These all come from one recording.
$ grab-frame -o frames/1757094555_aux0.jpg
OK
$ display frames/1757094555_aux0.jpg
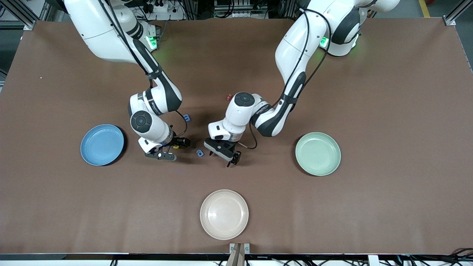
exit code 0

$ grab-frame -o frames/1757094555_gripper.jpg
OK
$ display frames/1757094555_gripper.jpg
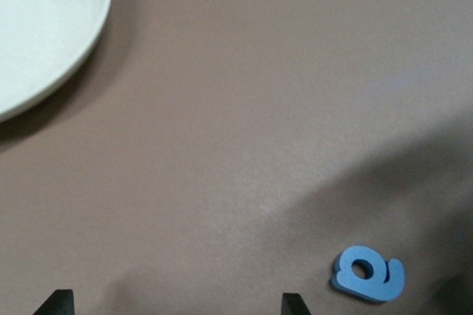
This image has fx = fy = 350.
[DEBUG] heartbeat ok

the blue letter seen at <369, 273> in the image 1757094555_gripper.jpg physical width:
1 inch
